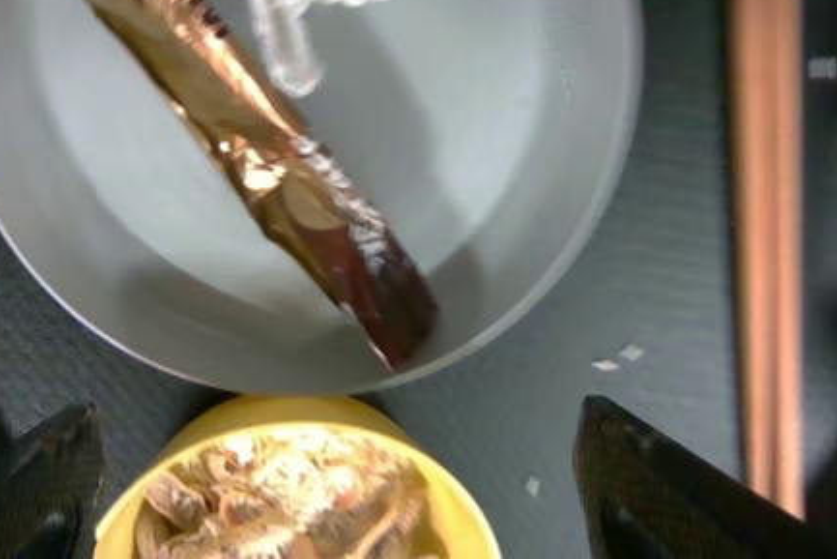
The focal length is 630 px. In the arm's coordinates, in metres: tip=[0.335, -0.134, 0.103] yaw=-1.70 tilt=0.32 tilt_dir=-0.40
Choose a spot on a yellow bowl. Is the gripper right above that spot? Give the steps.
Yellow bowl: at (248, 414)
Where the gripper would land: (315, 285)
Error right in the picture ≈ -0.020 m
Error up in the picture ≈ -0.042 m
Picture right, in the arm's axes = (cos(yaw), sin(yaw)) = (cos(-1.70), sin(-1.70)) = (-0.129, -0.992)
Picture up, in the arm's axes = (-sin(yaw), cos(yaw)) = (0.992, -0.129)
Move = error right · picture right + error up · picture up = -0.020 · (-0.129, -0.992) + (-0.042) · (0.992, -0.129) = (-0.039, 0.025) m
New position = tip + move = (0.335, -0.134) + (-0.039, 0.025) = (0.296, -0.109) m
Length of the move = √((-0.039)² + 0.025²) = 0.046 m
Lined up (within 0.02 m)? 0.046 ≥ 0.02, so no
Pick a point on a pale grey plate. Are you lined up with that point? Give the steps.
Pale grey plate: at (470, 107)
Where the gripper would land: (315, 285)
Error right in the picture ≈ 0.050 m
Error up in the picture ≈ 0.052 m
Picture right, in the arm's axes = (cos(yaw), sin(yaw)) = (cos(-1.70), sin(-1.70)) = (-0.129, -0.992)
Picture up, in the arm's axes = (-sin(yaw), cos(yaw)) = (0.992, -0.129)
Move = error right · picture right + error up · picture up = 0.050 · (-0.129, -0.992) + 0.052 · (0.992, -0.129) = (0.045, -0.056) m
New position = tip + move = (0.335, -0.134) + (0.045, -0.056) = (0.380, -0.190) m
Length of the move = √(0.045² + (-0.056)²) = 0.072 m
Lined up (within 0.02 m)? 0.072 ≥ 0.02, so no
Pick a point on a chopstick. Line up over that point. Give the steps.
Chopstick: at (766, 124)
Where the gripper would land: (315, 285)
Error right in the picture ≈ 0.152 m
Error up in the picture ≈ 0.047 m
Picture right, in the arm's axes = (cos(yaw), sin(yaw)) = (cos(-1.70), sin(-1.70)) = (-0.129, -0.992)
Picture up, in the arm's axes = (-sin(yaw), cos(yaw)) = (0.992, -0.129)
Move = error right · picture right + error up · picture up = 0.152 · (-0.129, -0.992) + 0.047 · (0.992, -0.129) = (0.027, -0.157) m
New position = tip + move = (0.335, -0.134) + (0.027, -0.157) = (0.362, -0.291) m
Length of the move = √(0.027² + (-0.157)²) = 0.159 m
Lined up before moving (within 0.02 m)? 0.159 ≥ 0.02, so no
